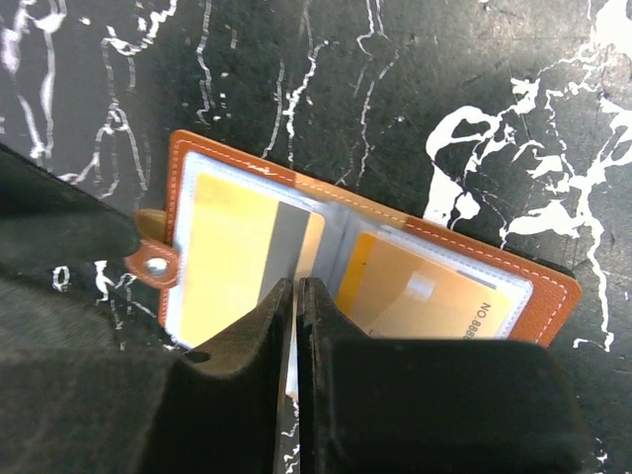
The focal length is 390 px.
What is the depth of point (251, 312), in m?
0.108
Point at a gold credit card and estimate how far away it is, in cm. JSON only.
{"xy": [396, 293], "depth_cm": 14.2}
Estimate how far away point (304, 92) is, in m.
0.137
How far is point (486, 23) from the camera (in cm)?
10.9
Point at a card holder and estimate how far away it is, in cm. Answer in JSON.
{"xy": [251, 222], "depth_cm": 15.8}
